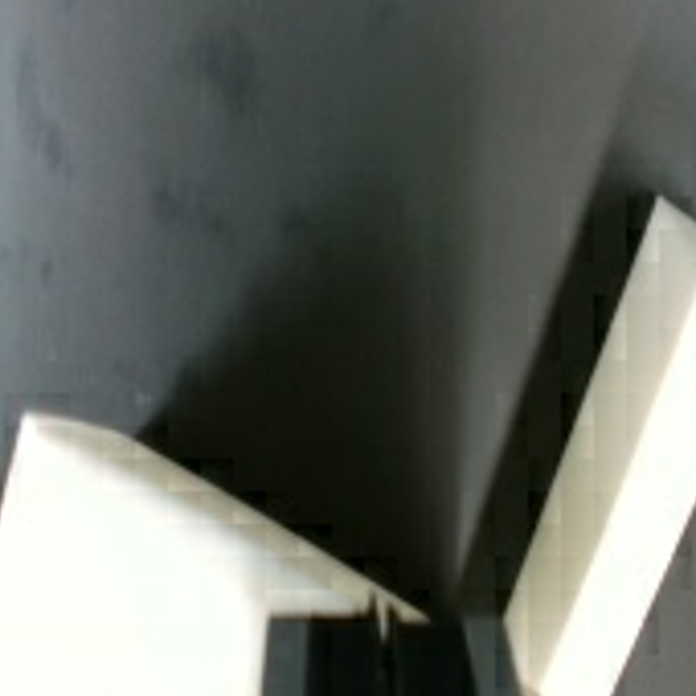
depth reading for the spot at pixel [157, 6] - 18 centimeters
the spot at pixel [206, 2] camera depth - 17 centimeters
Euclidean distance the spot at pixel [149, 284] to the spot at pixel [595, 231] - 13 centimeters
